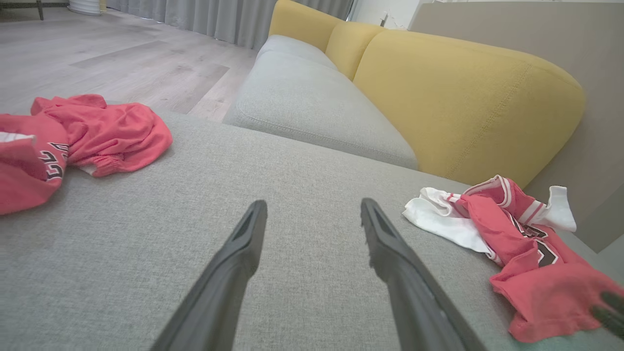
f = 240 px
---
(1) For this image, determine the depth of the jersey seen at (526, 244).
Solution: 27 cm.
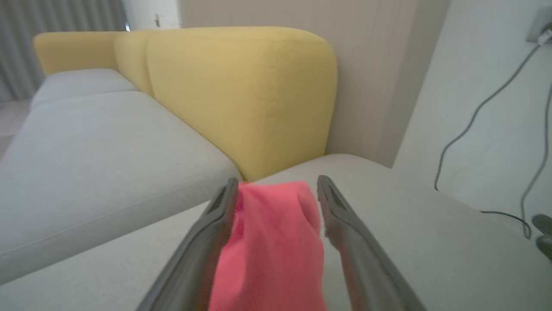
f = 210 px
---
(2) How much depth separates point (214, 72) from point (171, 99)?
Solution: 40 cm.
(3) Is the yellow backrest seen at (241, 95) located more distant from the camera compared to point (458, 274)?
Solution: Yes.
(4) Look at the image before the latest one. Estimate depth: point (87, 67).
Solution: 128 cm.
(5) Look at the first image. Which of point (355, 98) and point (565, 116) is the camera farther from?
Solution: Point (355, 98).
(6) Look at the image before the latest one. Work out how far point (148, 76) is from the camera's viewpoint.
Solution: 143 cm.
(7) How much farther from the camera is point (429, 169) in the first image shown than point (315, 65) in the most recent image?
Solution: 17 cm.
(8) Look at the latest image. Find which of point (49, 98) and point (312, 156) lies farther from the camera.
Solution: Point (49, 98).
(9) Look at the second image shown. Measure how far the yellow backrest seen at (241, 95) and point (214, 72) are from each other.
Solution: 16 cm.
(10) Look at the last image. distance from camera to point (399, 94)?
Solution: 60 cm.
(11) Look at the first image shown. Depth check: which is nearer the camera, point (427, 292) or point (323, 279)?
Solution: Point (427, 292).
